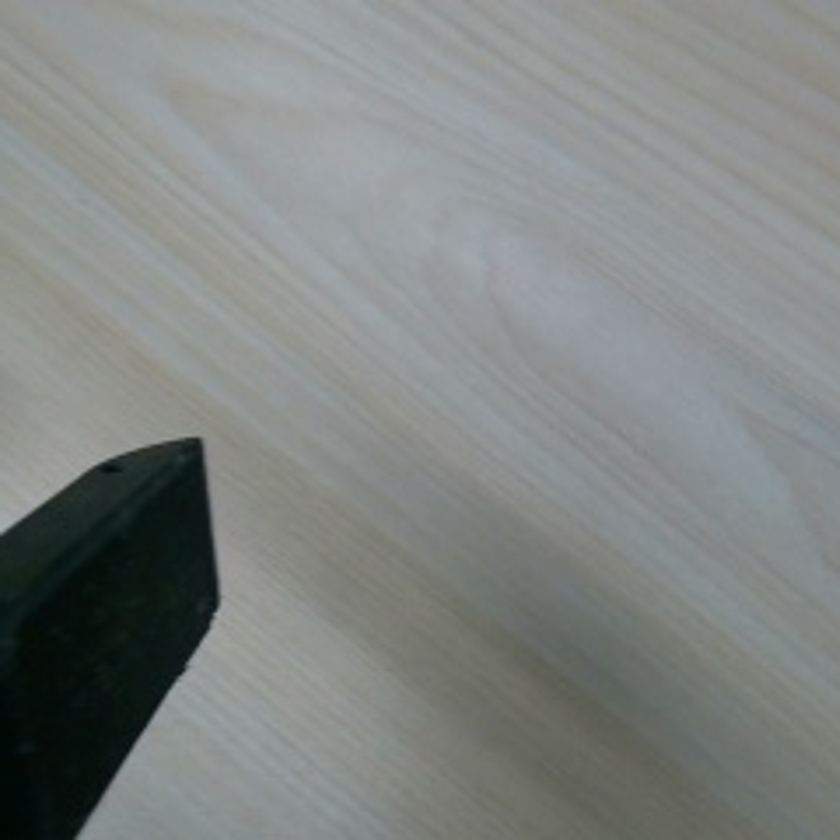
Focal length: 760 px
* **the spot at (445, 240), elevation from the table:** 0.0 cm
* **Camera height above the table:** 16.3 cm
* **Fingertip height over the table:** 5.3 cm
